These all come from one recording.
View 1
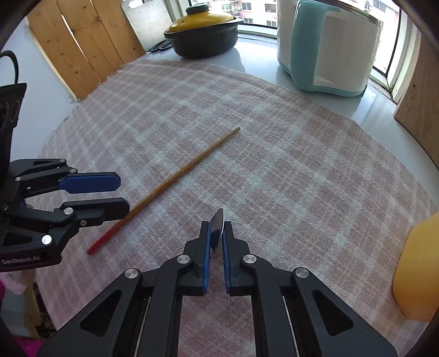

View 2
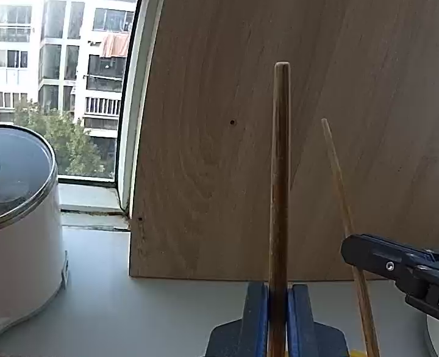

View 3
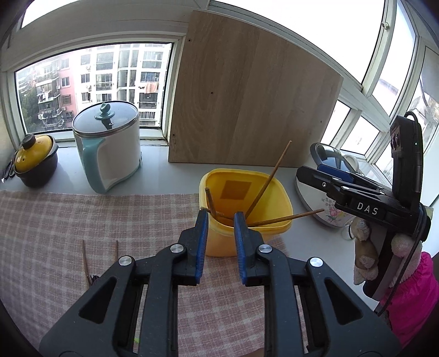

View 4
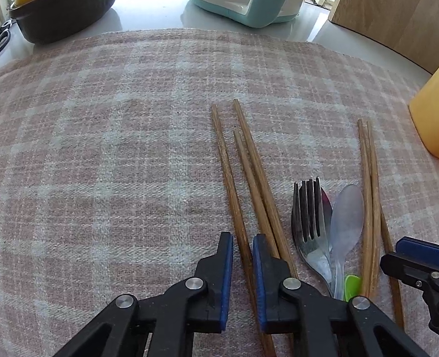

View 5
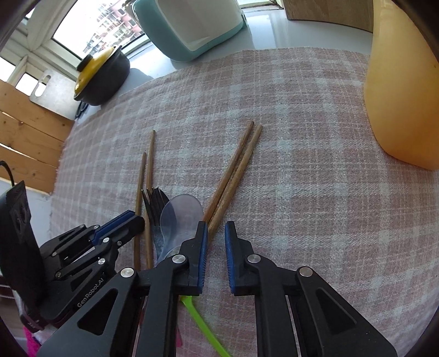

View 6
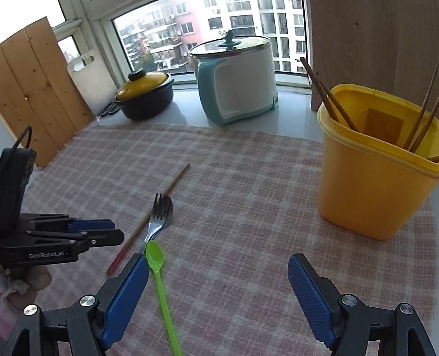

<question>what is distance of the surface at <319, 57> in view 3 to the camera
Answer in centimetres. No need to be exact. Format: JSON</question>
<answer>{"estimate_cm": 44}</answer>
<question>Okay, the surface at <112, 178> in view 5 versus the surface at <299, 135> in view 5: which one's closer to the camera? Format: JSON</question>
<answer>{"estimate": "surface at <299, 135> in view 5"}</answer>
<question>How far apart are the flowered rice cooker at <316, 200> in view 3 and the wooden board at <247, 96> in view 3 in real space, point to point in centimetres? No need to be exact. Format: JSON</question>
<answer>{"estimate_cm": 34}</answer>
